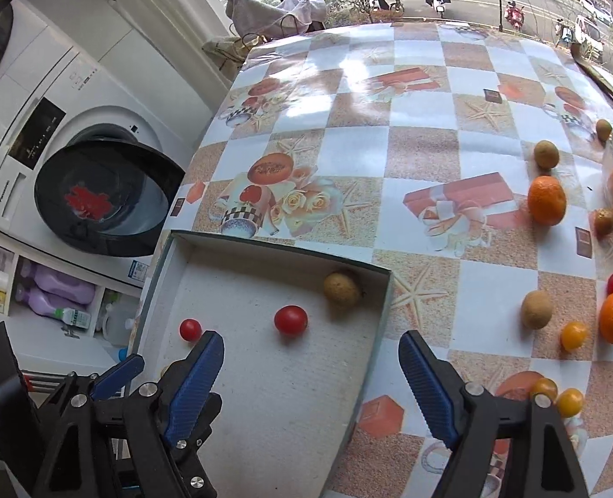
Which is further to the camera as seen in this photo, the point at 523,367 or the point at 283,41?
the point at 283,41

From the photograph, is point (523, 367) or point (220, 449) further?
point (220, 449)

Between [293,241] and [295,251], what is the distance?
0.137 ft

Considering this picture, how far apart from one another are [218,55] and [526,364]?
3.227 feet

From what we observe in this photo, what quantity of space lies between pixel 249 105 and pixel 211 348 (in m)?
0.339

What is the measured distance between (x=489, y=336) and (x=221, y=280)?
8.76 inches

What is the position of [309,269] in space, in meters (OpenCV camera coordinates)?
(0.002, 0.015, 0.197)

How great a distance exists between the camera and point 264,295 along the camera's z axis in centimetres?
21.1

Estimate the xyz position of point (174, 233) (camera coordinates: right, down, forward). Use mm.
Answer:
(-129, -17, 239)

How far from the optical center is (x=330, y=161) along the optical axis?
24.0 cm

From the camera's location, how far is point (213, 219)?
0.885 feet

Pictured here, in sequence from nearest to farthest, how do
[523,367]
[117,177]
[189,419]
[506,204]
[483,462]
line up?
[483,462]
[189,419]
[523,367]
[506,204]
[117,177]

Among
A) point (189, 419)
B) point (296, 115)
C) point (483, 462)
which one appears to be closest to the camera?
point (483, 462)

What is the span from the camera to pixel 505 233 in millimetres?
160

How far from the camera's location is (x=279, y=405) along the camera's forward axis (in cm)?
17.3

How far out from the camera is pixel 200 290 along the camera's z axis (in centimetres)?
24.0

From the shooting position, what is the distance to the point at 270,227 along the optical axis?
0.780 ft

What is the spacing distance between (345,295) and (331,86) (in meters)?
0.258

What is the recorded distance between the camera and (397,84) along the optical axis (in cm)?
24.9

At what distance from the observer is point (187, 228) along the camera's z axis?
0.282 m

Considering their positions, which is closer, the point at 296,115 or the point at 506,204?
the point at 506,204

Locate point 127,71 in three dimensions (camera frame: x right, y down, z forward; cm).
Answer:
(-66.4, -67.2, 66.0)

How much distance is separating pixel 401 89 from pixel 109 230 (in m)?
0.854
